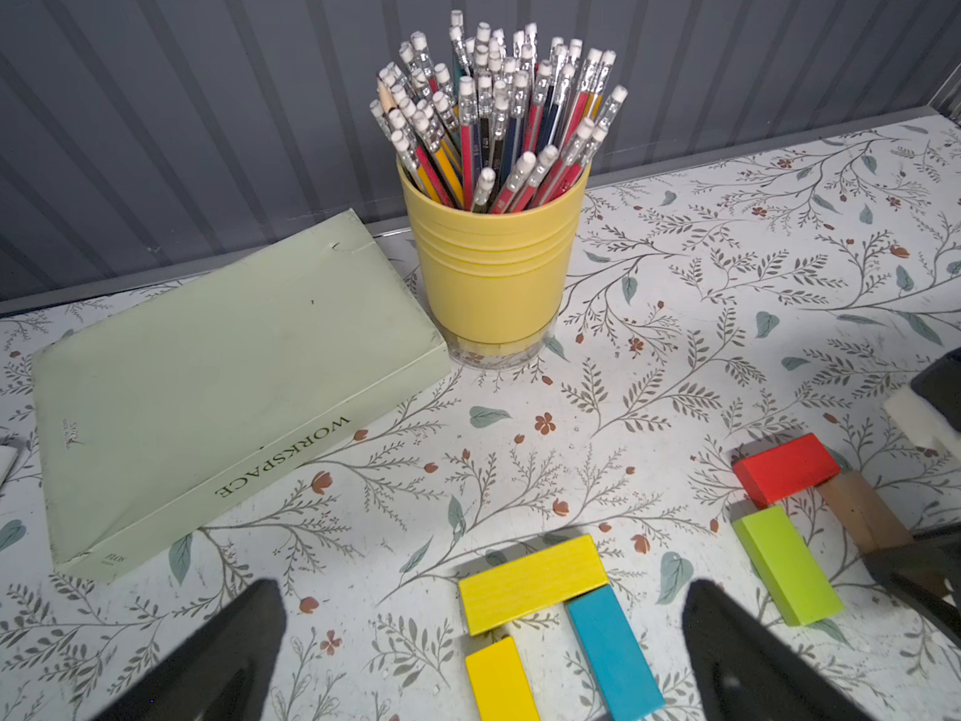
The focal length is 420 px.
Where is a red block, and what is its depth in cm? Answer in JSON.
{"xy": [789, 469], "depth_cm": 29.0}
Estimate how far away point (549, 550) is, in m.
0.269
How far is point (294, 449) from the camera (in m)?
0.302
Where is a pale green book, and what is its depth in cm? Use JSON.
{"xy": [198, 393], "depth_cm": 30.5}
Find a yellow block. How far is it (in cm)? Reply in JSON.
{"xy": [550, 576], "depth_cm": 26.2}
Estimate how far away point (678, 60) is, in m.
0.435
